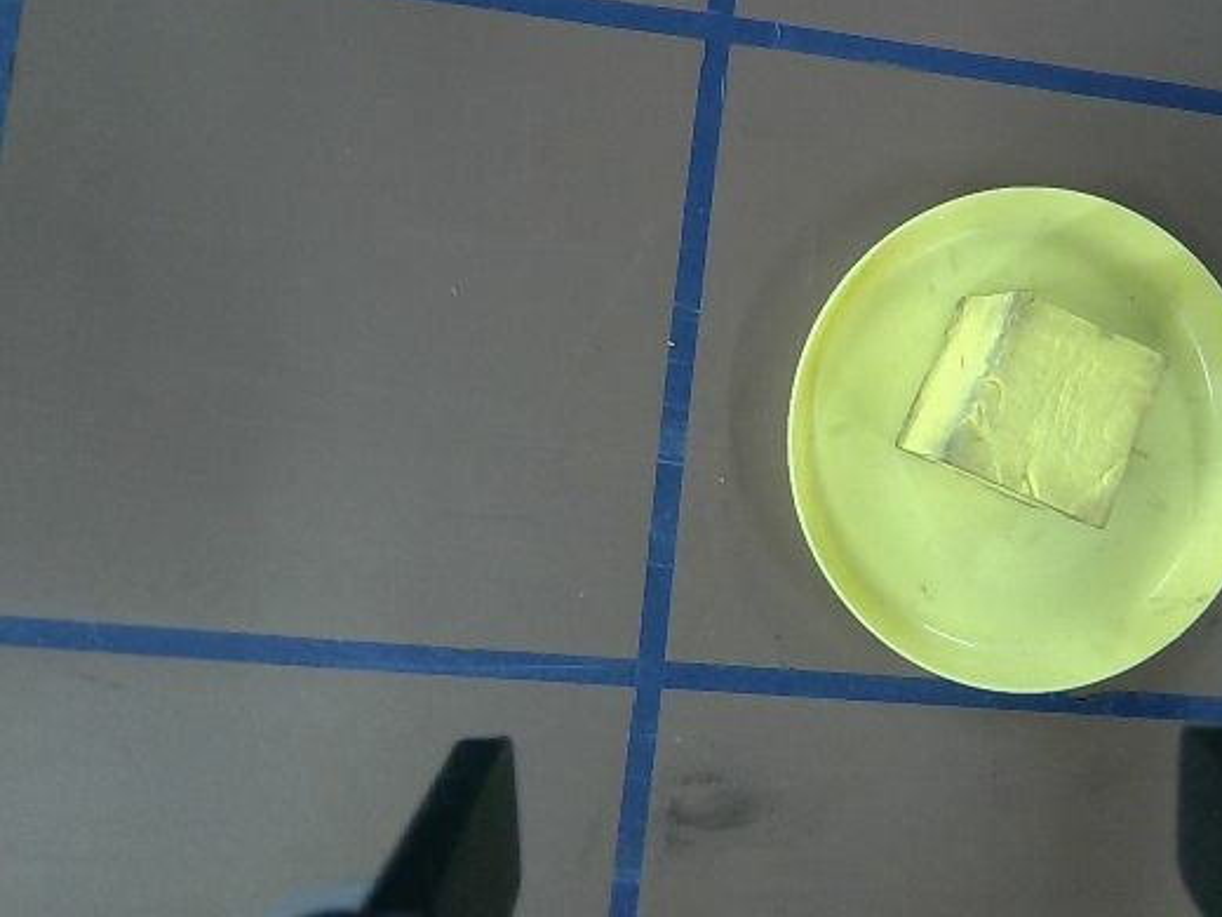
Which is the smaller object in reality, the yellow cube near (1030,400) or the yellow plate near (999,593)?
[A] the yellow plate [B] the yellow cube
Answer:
B
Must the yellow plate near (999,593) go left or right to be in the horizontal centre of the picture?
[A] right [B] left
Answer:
B
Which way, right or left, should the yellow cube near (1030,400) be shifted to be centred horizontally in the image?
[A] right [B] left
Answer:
B
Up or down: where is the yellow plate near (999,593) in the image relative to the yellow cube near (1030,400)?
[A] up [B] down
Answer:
B
